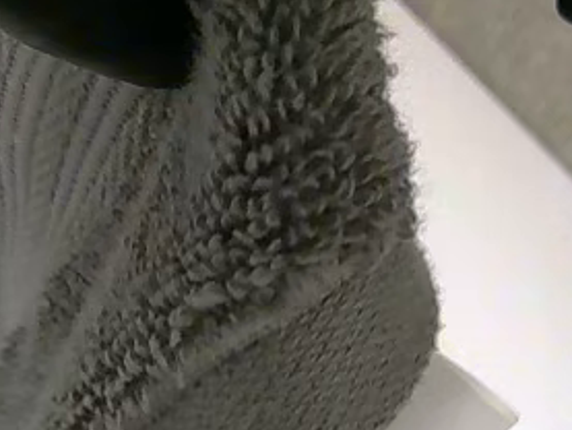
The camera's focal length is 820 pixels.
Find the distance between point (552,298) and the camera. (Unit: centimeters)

58.3 centimeters

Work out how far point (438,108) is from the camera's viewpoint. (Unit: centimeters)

67.5 centimeters

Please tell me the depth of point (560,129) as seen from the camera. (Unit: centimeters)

71.0 centimeters

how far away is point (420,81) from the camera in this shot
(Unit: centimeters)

69.1 centimeters

